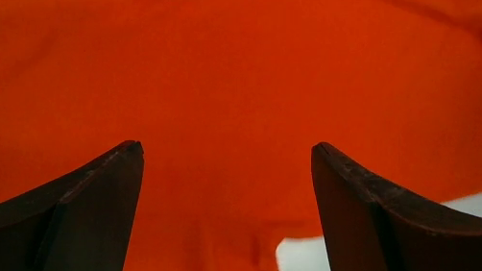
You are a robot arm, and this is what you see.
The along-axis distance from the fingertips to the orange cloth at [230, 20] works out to 0.167 meters.
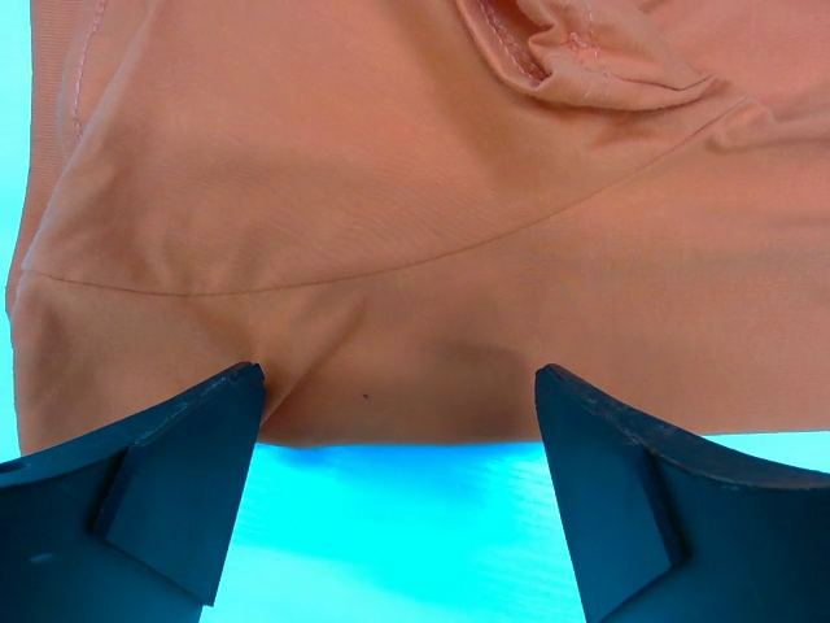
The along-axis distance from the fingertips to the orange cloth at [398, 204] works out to 0.041 meters.
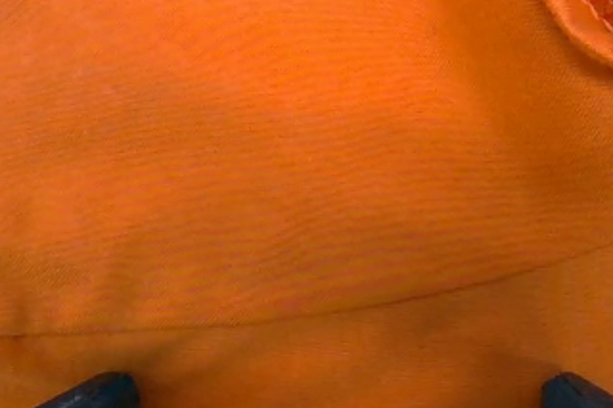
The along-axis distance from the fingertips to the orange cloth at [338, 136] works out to 0.028 meters.
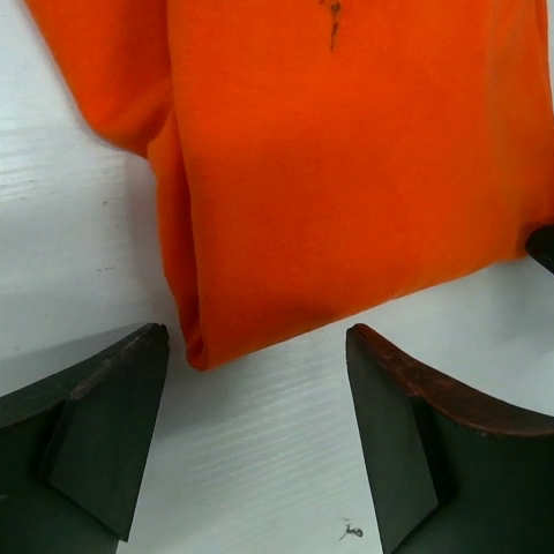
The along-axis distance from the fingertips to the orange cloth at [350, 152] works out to 0.041 meters.
